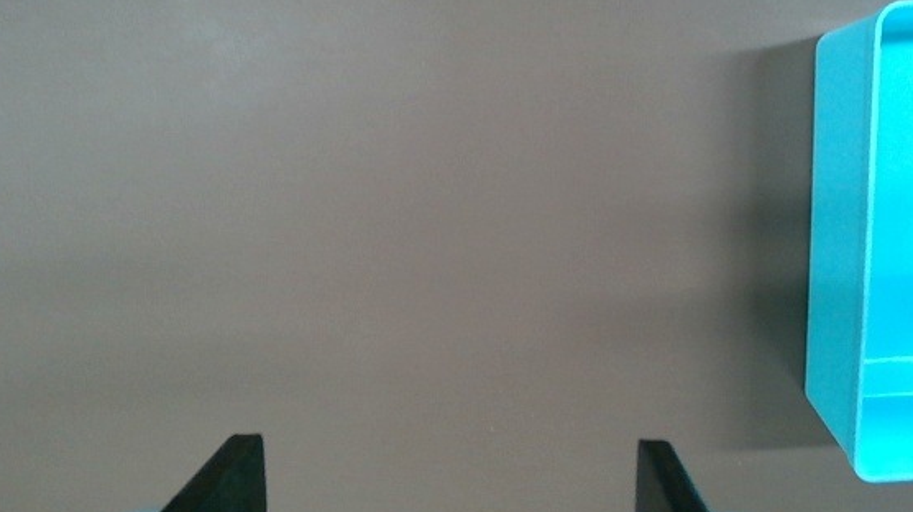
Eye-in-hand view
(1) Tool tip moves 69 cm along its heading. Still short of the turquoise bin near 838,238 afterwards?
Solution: No
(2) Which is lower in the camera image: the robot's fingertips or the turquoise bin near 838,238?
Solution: The robot's fingertips
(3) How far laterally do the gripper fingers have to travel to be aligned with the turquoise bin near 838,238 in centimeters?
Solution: Right by 25.9 cm
